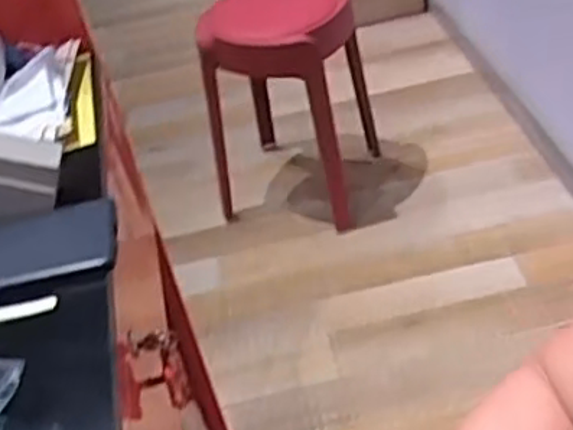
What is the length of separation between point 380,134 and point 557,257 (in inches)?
19.38

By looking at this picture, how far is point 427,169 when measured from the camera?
169.1 centimetres

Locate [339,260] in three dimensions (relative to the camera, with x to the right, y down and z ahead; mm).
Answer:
(102, 87, 1557)

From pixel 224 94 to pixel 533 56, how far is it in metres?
0.670

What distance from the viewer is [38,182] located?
0.584 meters

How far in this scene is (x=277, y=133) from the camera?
1804 mm

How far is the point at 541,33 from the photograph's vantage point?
5.184 feet

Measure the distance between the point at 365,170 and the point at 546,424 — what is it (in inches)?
53.19

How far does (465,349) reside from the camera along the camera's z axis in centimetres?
136.7

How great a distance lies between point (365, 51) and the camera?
6.602 feet

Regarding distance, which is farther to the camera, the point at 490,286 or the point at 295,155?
the point at 295,155

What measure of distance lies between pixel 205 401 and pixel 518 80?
977mm

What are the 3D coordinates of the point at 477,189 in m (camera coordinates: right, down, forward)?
(0.379, -0.050, 1.615)

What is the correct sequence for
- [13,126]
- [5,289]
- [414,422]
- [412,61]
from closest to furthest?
[5,289], [13,126], [414,422], [412,61]

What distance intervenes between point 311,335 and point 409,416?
0.755 feet

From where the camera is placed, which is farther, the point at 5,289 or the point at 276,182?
the point at 276,182

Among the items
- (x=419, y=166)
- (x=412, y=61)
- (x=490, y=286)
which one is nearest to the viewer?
(x=490, y=286)

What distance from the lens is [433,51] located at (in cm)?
198.5

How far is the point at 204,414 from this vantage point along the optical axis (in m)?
1.069

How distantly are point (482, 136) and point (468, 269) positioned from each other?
0.385 meters

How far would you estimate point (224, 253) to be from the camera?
5.327ft

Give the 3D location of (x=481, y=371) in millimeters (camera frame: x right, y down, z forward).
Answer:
(320, 257, 1336)

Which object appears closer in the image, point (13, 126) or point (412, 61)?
point (13, 126)
